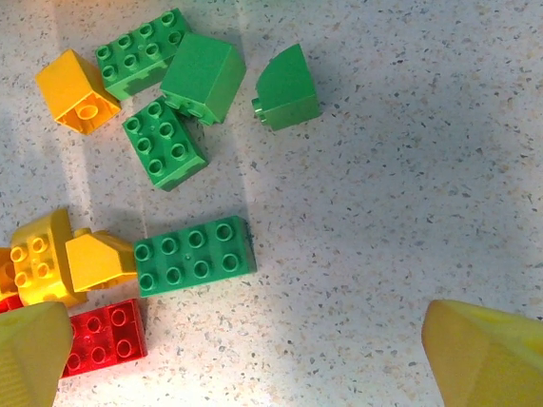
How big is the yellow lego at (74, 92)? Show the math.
True span: about 4.8 cm
Edge pixels: (53, 62), (98, 125)
Span in pixels = sqrt((98 - 53)^2 + (125 - 62)^2) = 77 px
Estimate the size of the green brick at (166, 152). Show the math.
True span: about 5.0 cm
Edge pixels: (139, 111), (185, 179)
Span in pixels = sqrt((185 - 139)^2 + (179 - 111)^2) = 82 px
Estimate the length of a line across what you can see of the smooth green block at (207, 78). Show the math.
True span: about 4.2 cm
Edge pixels: (173, 62), (236, 93)
Span in pixels = sqrt((236 - 173)^2 + (93 - 62)^2) = 70 px
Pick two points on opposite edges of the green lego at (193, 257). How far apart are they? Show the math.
True span: about 3.0 cm
Edge pixels: (186, 229), (200, 284)
Span in pixels = sqrt((200 - 186)^2 + (284 - 229)^2) = 57 px
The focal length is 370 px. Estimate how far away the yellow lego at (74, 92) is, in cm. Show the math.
Distance from the camera = focal length * true span / span in pixels = 370 * 4.8 / 77 = 23.1 cm
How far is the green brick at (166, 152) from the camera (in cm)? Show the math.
Distance from the camera = focal length * true span / span in pixels = 370 * 5.0 / 82 = 22.6 cm
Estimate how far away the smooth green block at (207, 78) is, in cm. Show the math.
Distance from the camera = focal length * true span / span in pixels = 370 * 4.2 / 70 = 22.2 cm
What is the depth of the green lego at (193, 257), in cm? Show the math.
Distance from the camera = focal length * true span / span in pixels = 370 * 3.0 / 57 = 19.5 cm
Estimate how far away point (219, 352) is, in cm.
20.6
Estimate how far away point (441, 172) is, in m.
0.195
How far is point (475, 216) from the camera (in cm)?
18.7
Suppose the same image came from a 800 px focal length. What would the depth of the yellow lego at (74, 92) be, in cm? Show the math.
Distance from the camera = focal length * true span / span in pixels = 800 * 4.8 / 77 = 49.9 cm
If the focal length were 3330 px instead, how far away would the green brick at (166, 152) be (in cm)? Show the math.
Distance from the camera = focal length * true span / span in pixels = 3330 * 5.0 / 82 = 203.0 cm
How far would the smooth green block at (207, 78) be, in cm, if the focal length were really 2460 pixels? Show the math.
Distance from the camera = focal length * true span / span in pixels = 2460 * 4.2 / 70 = 147.6 cm
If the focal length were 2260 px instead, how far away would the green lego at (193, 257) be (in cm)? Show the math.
Distance from the camera = focal length * true span / span in pixels = 2260 * 3.0 / 57 = 118.9 cm
